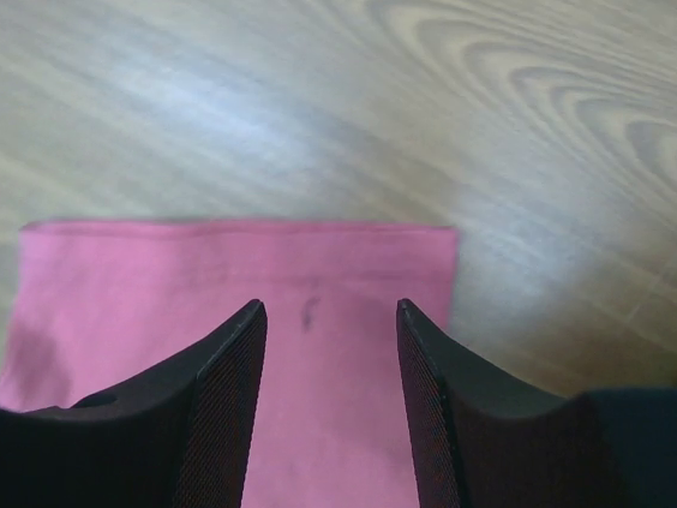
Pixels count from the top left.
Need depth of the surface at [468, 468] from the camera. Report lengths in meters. around 0.060 m
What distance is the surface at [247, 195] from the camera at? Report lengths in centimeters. around 19.4 cm
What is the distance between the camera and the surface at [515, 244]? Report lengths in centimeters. around 18.2 cm
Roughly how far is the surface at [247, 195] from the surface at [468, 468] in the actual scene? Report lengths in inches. around 6.0 in
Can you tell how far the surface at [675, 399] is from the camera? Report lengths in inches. around 1.3 in
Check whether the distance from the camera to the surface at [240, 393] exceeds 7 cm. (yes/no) yes
